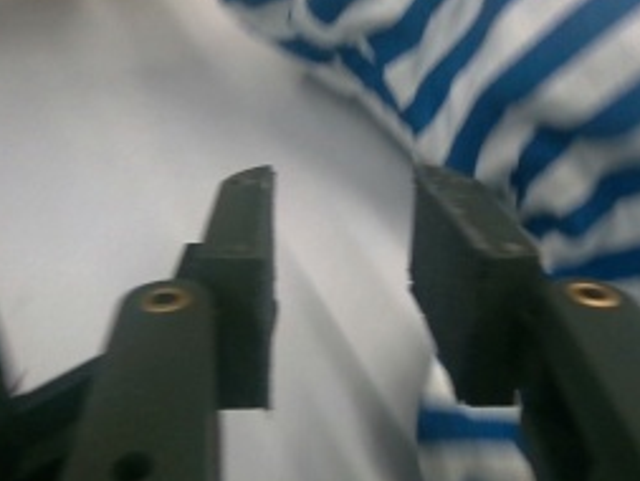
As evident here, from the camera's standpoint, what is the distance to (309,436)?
0.122 metres

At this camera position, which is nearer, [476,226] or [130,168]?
[476,226]

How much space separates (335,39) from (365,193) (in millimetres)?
46

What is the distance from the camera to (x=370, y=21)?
0.150 meters

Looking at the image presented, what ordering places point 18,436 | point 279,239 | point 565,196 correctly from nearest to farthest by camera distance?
point 18,436 → point 565,196 → point 279,239

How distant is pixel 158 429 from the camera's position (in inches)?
2.19

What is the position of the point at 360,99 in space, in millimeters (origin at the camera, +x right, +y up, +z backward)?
(13, 46, -178)

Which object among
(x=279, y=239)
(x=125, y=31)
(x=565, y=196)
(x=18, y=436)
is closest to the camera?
(x=18, y=436)

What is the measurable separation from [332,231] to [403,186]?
28 millimetres

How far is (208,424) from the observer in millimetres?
57

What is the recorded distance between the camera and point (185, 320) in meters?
0.071

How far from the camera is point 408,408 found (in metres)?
0.129

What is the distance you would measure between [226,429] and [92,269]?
0.054 metres

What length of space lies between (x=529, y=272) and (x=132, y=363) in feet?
0.166

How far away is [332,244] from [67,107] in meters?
0.097

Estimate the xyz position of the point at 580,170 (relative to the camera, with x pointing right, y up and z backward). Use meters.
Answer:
(0.050, 0.013, -0.106)

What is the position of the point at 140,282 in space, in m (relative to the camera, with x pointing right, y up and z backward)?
(-0.046, -0.011, -0.140)

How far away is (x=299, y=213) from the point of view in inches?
6.05

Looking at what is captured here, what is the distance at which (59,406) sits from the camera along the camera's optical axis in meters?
0.065

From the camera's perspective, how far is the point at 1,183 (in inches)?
6.09

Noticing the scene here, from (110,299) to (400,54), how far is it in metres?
0.102

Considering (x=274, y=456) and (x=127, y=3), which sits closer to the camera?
(x=274, y=456)
